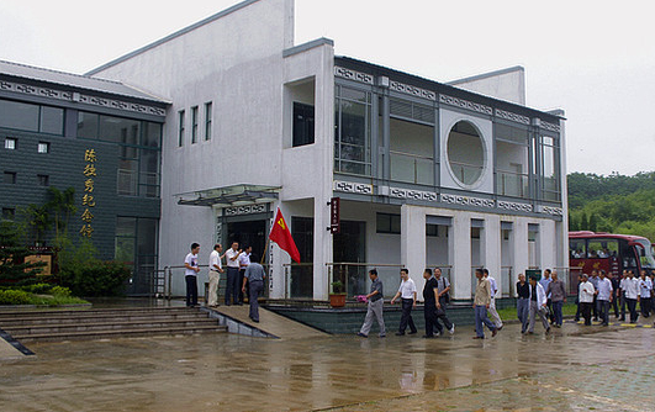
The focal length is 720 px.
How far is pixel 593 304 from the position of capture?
74.1 feet

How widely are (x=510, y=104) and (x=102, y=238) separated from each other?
610 inches

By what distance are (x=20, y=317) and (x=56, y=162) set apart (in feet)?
31.0

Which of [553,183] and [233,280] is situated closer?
[233,280]

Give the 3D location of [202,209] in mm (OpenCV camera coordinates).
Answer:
(-4217, 97, 24714)

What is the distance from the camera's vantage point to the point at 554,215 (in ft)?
92.2

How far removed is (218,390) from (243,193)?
11.9m

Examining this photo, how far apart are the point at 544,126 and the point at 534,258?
5.27 metres

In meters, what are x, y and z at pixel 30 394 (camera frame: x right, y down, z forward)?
(-3.80, 2.41, 9.51)

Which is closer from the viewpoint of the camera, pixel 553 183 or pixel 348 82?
pixel 348 82

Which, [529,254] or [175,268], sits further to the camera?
[529,254]

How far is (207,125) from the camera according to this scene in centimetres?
2518

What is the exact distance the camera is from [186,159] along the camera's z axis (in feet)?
84.8

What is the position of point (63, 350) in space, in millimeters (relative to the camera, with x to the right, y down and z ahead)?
(-5092, 2797, 14302)

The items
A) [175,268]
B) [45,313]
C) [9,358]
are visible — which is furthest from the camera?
[175,268]

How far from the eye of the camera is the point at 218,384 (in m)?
10.3

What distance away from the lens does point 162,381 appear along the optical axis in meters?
10.5

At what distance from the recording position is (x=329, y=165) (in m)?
20.5

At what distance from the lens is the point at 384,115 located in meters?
22.2

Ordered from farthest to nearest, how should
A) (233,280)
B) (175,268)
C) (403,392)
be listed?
(175,268) > (233,280) > (403,392)

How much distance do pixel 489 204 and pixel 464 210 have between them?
163 cm

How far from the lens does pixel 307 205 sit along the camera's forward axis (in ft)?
73.6

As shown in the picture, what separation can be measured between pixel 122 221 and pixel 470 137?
13.7m
